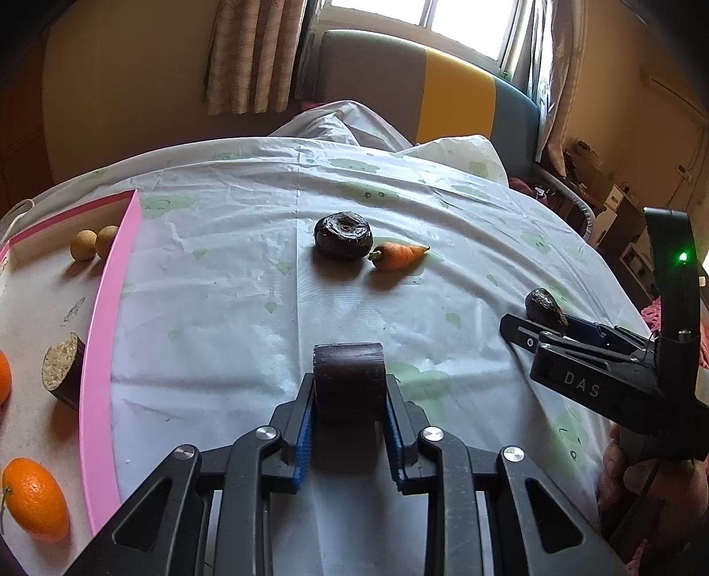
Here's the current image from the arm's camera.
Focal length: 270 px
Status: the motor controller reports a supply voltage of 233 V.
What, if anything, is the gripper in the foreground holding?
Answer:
A dark, cylindrical chunk
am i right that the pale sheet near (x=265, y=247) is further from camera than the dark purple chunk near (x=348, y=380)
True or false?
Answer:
True.
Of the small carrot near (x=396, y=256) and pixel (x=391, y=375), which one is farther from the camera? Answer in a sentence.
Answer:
Seen from the camera, of pixel (x=391, y=375) and the small carrot near (x=396, y=256) the further one is the small carrot near (x=396, y=256).
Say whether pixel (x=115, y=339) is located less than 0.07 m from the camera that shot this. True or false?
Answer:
False.
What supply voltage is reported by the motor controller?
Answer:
233 V
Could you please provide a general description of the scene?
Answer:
The photo shows an indoor room in which a pale sheet with green markings covers a broad surface, with several food-like items placed on it and in a pink-edged tray. Black gripper jaws reach in from the bottom, and a hand holds another black gripper device at the right. A window with curtains is visible in the background.
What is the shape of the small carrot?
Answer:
Tapered, like a cone
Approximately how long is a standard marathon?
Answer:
A standard marathon is approximately 42.2 kilometres long.
